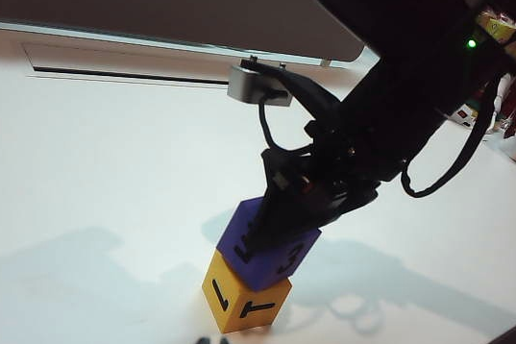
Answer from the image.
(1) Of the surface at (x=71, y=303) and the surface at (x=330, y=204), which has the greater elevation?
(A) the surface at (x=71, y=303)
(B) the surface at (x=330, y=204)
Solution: B
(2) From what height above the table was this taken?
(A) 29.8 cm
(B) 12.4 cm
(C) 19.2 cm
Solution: A
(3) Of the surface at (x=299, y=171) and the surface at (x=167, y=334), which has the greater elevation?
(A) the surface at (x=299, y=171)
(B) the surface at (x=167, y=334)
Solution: A
